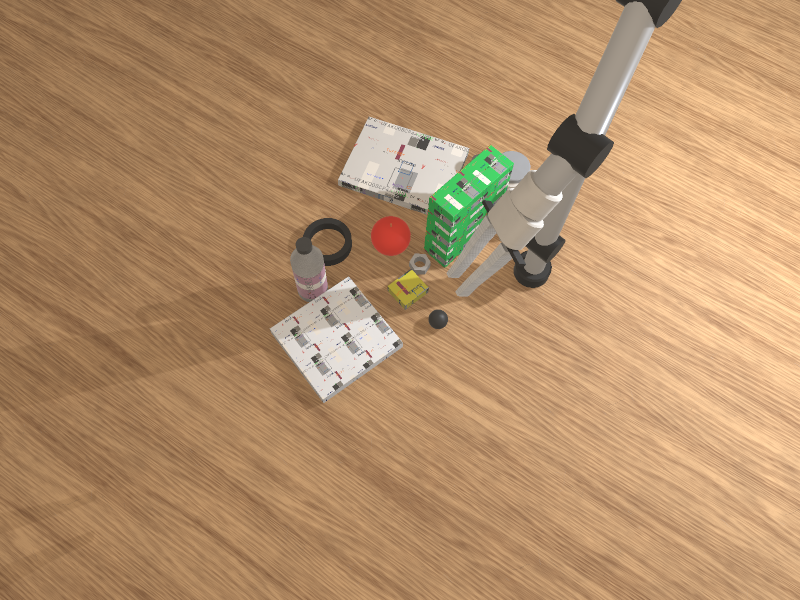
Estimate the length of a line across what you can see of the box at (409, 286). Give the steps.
True size: about 6.7 cm
Edge pixels: (395, 298), (420, 279)
Size in pixels = sqrt((420 - 395)^2 + (298 - 279)^2) = 31 px
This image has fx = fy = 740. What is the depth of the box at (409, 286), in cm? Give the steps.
Distance from the camera = focal length * true size / size in pixels = 740 * 6.7 / 31 = 159.9 cm
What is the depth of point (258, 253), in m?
1.55
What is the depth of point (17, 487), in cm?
134.1
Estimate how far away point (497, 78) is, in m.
1.76
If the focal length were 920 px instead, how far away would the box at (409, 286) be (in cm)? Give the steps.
Distance from the camera = focal length * true size / size in pixels = 920 * 6.7 / 31 = 198.8 cm
